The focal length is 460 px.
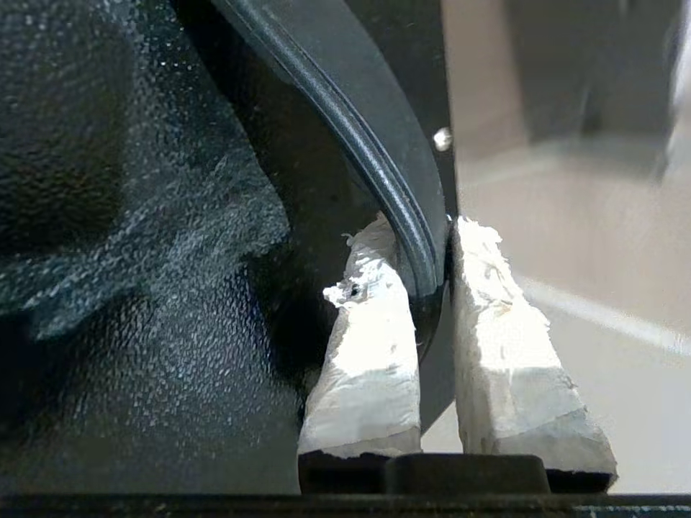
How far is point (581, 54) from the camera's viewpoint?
0.773ft

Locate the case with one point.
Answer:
(106, 252)

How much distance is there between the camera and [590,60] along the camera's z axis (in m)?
0.24

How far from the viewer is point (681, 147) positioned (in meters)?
0.24

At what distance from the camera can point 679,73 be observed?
215mm

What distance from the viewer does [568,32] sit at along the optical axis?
0.23 meters

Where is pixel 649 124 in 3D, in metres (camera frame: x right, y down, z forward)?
(0.170, -0.076, 0.245)

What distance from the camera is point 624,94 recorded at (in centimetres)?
24.0

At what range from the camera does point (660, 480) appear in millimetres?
374

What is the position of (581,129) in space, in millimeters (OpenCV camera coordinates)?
(145, -80, 274)

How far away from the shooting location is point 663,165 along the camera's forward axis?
0.854 feet
